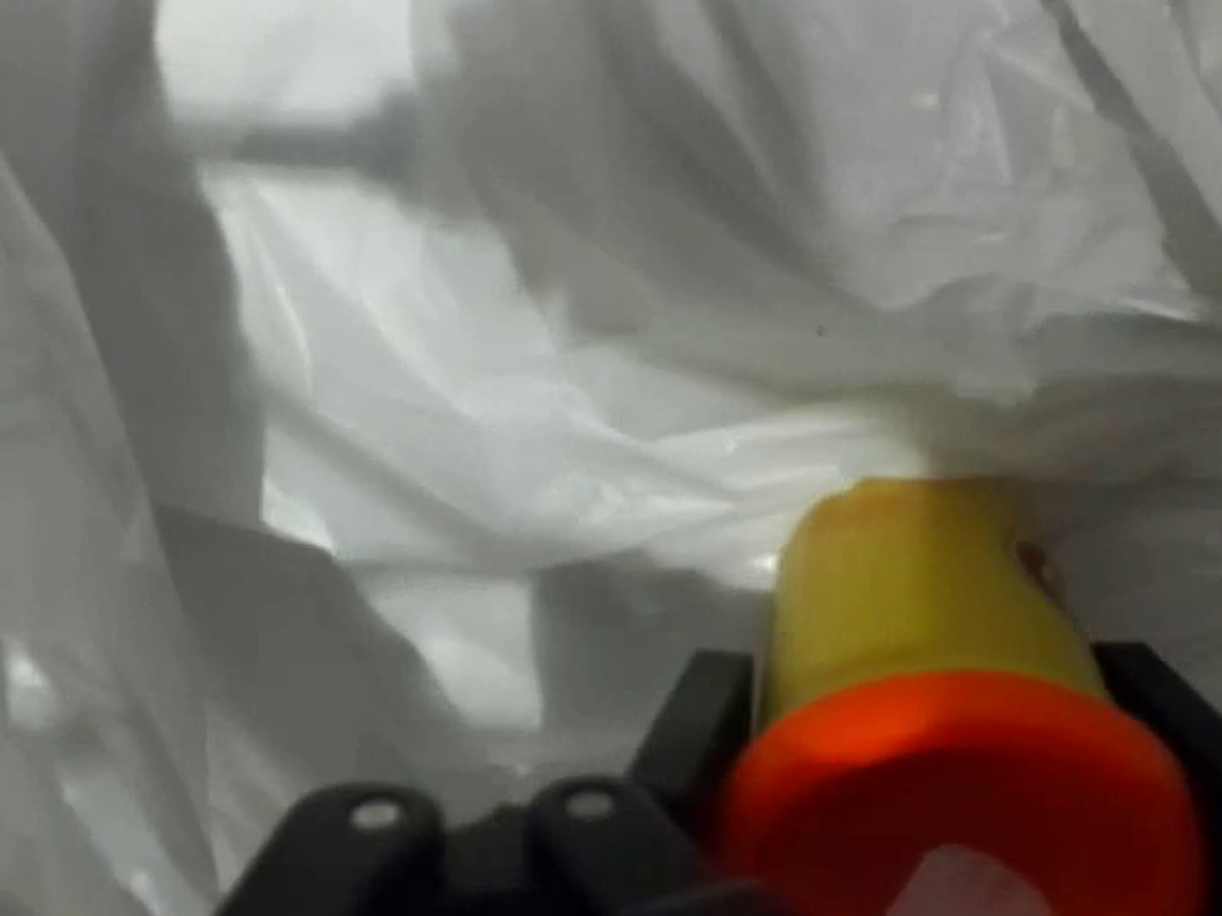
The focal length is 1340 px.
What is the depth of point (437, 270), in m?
0.170
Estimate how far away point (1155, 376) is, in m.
0.160
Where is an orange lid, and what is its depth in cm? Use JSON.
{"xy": [978, 760], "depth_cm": 12.7}
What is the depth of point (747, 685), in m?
0.157
